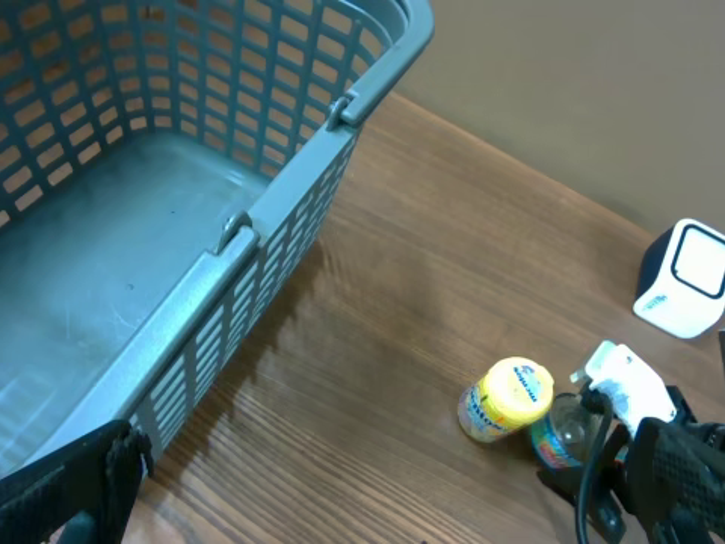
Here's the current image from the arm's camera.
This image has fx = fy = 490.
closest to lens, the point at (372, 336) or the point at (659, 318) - the point at (372, 336)
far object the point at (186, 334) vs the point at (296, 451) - the point at (296, 451)
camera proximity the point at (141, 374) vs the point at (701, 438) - the point at (141, 374)
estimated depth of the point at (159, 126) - 55 centimetres
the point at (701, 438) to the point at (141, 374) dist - 37 centimetres
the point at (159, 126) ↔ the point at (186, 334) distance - 44 centimetres
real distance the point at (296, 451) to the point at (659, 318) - 47 centimetres
